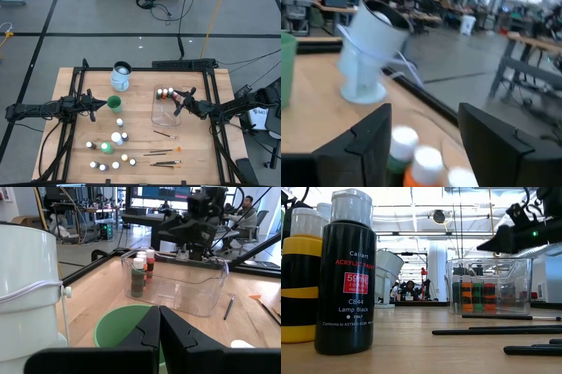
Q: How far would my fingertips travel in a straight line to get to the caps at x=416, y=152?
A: 9.4 cm
